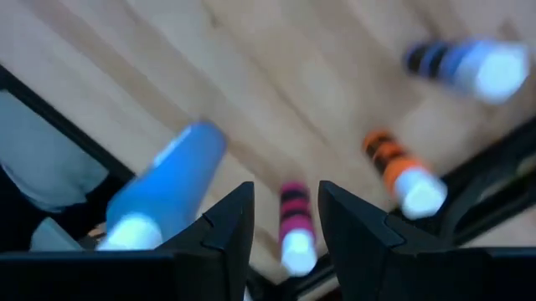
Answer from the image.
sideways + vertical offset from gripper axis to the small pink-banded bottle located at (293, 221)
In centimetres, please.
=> 1.3 cm right; 8.9 cm down
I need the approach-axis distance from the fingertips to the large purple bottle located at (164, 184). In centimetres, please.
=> 5.7 cm
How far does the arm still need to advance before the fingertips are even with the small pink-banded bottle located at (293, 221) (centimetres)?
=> 10.5 cm
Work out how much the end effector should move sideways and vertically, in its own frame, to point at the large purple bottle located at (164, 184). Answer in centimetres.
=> 7.5 cm left; 2.7 cm down
